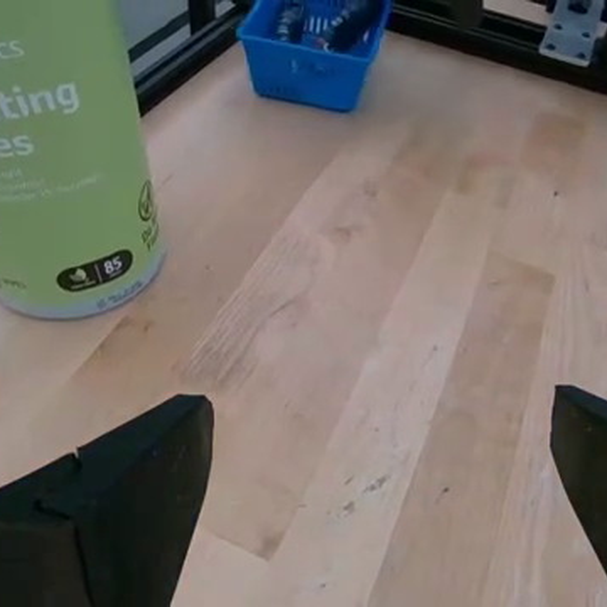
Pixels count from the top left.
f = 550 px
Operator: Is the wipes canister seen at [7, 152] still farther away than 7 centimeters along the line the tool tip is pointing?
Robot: yep
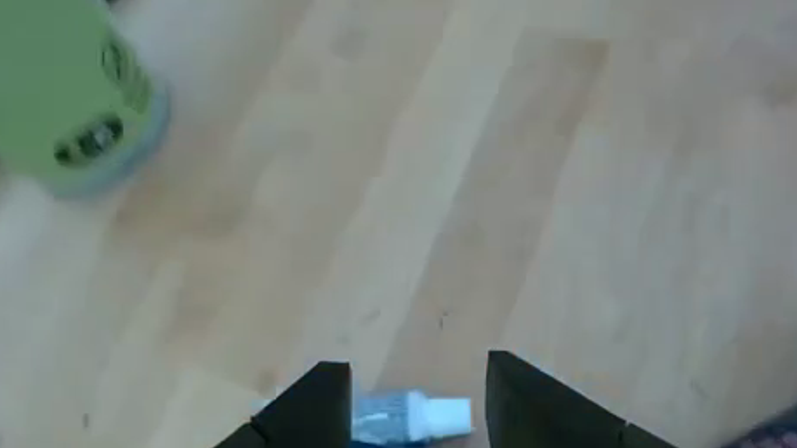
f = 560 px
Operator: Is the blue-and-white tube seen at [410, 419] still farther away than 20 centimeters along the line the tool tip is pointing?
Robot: nope
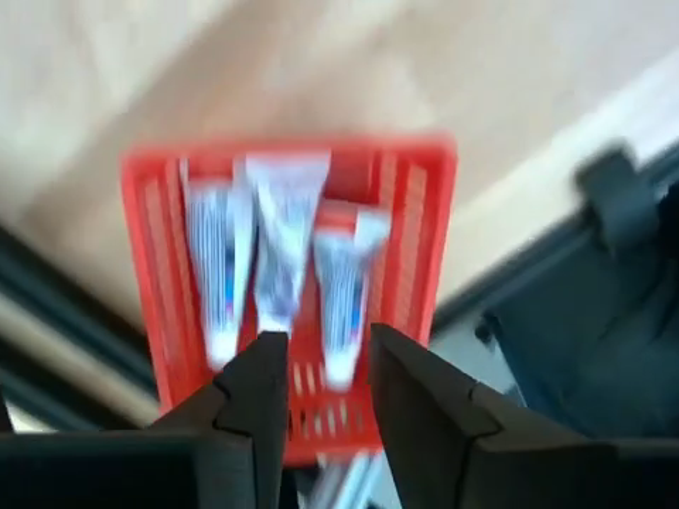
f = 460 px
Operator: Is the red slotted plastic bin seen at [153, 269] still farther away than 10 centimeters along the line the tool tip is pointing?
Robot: nope
